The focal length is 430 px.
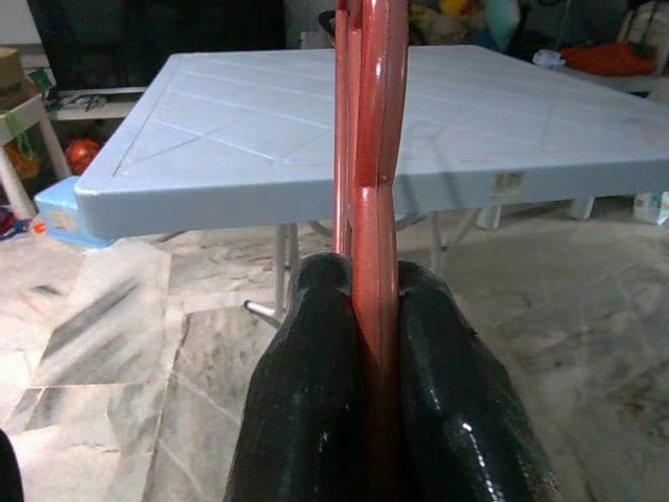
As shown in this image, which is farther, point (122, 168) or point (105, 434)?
point (105, 434)

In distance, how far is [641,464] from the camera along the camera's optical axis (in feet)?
2.91

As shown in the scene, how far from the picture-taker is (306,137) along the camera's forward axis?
436mm

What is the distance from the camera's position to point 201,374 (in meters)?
1.07

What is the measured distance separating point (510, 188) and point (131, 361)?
105.9 centimetres

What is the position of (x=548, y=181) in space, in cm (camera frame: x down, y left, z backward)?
(-6.5, -19.8, -40.4)

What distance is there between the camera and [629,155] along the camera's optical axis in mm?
417

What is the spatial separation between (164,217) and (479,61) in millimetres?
739

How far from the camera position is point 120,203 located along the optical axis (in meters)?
0.32

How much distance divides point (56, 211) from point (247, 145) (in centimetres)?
143.5

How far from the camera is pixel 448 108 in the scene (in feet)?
1.78

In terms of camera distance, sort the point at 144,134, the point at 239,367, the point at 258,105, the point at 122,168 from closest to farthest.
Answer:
the point at 122,168 → the point at 144,134 → the point at 258,105 → the point at 239,367

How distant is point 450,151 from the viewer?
0.41 meters

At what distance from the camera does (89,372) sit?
1.08m

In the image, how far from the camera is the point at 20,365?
109.8 cm

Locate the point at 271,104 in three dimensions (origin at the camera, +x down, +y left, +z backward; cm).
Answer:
(-18.6, 8.7, -54.6)

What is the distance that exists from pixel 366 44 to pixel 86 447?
3.620ft

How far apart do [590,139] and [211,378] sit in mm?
956

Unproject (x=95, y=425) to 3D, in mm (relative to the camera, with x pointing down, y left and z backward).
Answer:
(397, 550, -959)

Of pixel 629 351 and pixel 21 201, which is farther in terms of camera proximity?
pixel 21 201

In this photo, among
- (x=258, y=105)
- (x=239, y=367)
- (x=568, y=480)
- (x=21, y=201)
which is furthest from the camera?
(x=21, y=201)

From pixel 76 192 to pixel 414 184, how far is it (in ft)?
0.86

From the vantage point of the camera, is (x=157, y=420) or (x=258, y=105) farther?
(x=157, y=420)
